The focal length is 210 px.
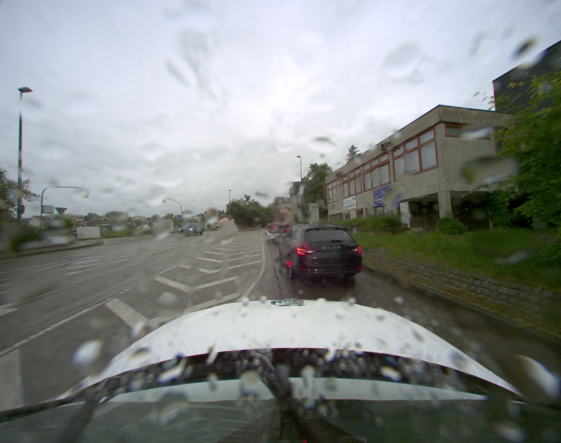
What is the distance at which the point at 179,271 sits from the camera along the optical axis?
6921 mm

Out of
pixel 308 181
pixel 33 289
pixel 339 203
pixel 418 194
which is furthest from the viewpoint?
pixel 308 181

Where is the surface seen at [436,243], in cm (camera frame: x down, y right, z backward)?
(63, 415, -572)

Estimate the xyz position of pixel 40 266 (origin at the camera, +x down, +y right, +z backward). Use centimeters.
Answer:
(188, -998, -858)

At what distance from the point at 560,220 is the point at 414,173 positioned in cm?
1239

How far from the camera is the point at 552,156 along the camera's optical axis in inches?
131

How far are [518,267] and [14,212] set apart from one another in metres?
23.5

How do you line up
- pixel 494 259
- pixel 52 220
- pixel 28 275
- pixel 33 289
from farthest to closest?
pixel 52 220
pixel 28 275
pixel 33 289
pixel 494 259

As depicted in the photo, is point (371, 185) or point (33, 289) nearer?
point (33, 289)

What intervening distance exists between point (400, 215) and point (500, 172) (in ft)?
39.8

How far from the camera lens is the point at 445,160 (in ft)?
39.2

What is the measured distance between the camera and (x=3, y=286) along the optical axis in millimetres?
5733

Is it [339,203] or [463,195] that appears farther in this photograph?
[339,203]

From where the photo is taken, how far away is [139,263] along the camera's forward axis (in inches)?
339

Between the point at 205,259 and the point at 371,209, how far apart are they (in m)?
15.0

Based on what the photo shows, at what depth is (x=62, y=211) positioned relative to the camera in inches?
804

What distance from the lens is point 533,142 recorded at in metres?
2.86

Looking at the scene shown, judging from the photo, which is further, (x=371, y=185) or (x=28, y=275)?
(x=371, y=185)

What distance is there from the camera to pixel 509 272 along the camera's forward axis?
3.52m

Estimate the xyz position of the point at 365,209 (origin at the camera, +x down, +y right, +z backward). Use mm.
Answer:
(-1023, 7434, -19356)

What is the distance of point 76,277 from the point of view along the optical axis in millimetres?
6607

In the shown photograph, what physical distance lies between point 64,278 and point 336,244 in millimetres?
8058

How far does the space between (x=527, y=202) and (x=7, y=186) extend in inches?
876
